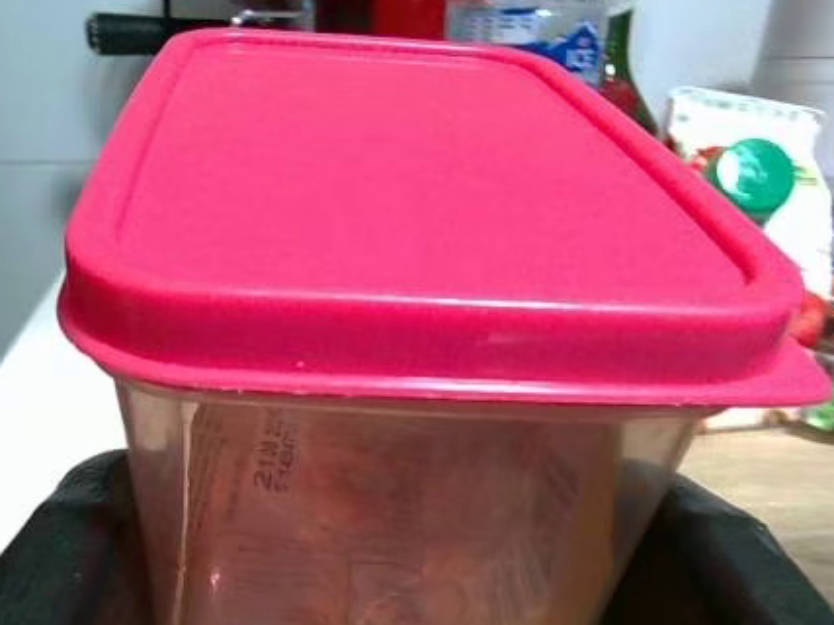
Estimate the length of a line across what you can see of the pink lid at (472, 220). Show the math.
Physical size ≈ 6.3 cm
Edge pixels: (79, 203), (760, 234)
Size in the image = √((760 - 79)² + (234 - 203)²) = 682 px
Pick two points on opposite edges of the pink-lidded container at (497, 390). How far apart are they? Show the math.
Physical size ≈ 5.5 cm
Edge pixels: (120, 385), (825, 395)
Size in the image = √((825 - 120)² + (395 - 385)²) = 705 px
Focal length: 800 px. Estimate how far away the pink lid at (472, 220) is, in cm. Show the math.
Depth = focal length · physical size / size in the image = 800 · 6.3 / 682 = 7.4 cm
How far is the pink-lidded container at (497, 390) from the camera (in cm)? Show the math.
Depth = focal length · physical size / size in the image = 800 · 5.5 / 705 = 6.2 cm
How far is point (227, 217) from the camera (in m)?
0.074
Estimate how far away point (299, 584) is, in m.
0.088
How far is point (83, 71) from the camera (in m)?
0.635
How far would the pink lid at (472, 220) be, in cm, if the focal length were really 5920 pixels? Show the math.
Depth = focal length · physical size / size in the image = 5920 · 6.3 / 682 = 54.7 cm
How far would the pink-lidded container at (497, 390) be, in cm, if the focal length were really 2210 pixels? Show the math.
Depth = focal length · physical size / size in the image = 2210 · 5.5 / 705 = 17.2 cm
